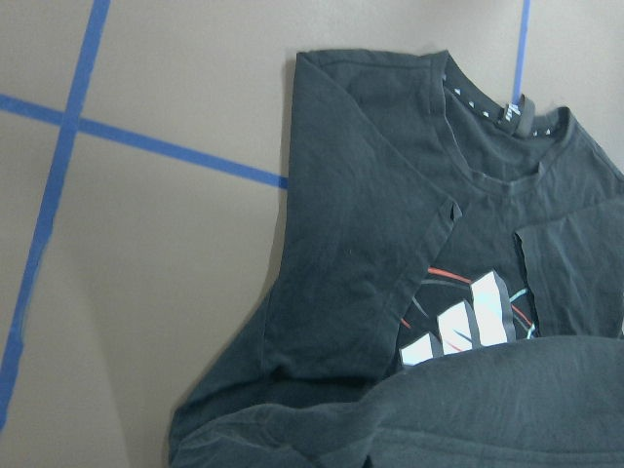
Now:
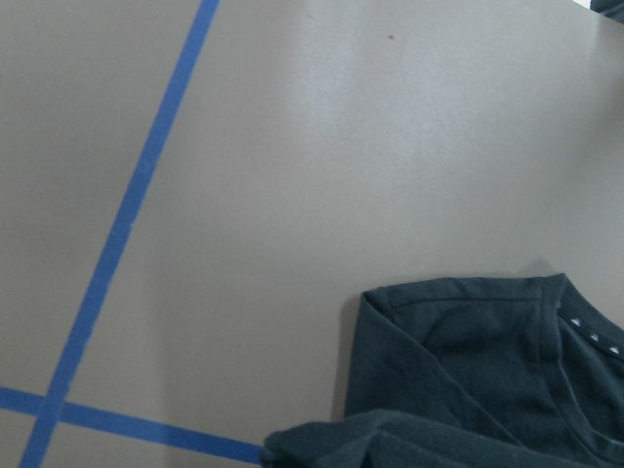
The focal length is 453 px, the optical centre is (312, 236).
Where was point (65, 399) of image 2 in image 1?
[81, 115]
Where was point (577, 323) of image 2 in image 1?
[458, 92]
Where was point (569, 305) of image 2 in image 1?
[452, 78]
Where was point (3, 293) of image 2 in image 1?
[18, 32]
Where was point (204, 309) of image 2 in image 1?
[177, 56]
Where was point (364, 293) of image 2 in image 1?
[299, 53]
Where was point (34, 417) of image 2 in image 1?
[59, 127]
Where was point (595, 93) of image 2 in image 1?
out of view
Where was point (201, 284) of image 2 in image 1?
[172, 36]
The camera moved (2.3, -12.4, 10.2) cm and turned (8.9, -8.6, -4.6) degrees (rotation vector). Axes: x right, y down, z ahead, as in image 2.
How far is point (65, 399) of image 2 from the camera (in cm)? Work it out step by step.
Same point in image 1: (81, 115)
Lens distortion: small
With the camera's turn undone = (81, 115) rotated by (-8.9, 8.6, 4.6) degrees = (173, 179)
Disparity in y = 179 − 399 = -220 px
Pixels from centre = 179 − 236 = -57 px
Depth = (focal length × move down − pixels from centre × move ahead) / disparity = (453 × (-12.4) − (-57) × 10.2) / (-220) = (-5617.2 − (-581.4)) / (-220) = -5035.8 / (-220) = 22.9 cm
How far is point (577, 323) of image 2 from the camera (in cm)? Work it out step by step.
Same point in image 1: (458, 92)
Lens distortion: small
With the camera's turn undone = (458, 92) rotated by (-8.9, 8.6, 4.6) degrees = (540, 175)
Disparity in y = 175 − 323 = -148 px
Pixels from centre = 175 − 236 = -61 px
Depth = (focal length × move down − pixels from centre × move ahead) / disparity = (453 × (-12.4) − (-61) × 10.2) / (-148) = (-5617.2 − (-622.2)) / (-148) = -4995 / (-148) = 33.8 cm
